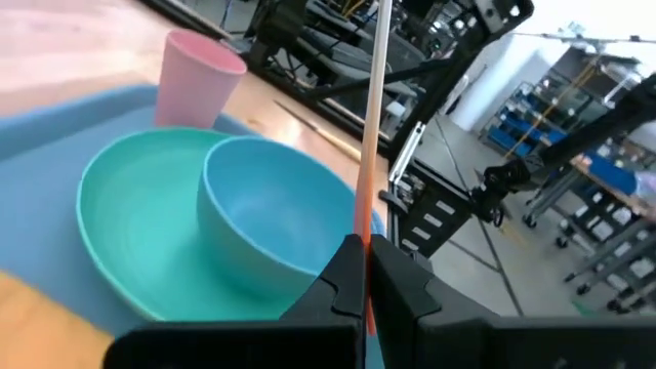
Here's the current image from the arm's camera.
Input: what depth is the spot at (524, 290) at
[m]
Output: approximately 2.8 metres
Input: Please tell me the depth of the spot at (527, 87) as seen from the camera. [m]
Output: approximately 5.6 metres
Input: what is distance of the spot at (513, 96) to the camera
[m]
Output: approximately 5.8 metres
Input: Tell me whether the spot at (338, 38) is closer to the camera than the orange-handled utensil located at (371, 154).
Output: no
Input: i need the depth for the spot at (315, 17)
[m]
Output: approximately 1.2 metres
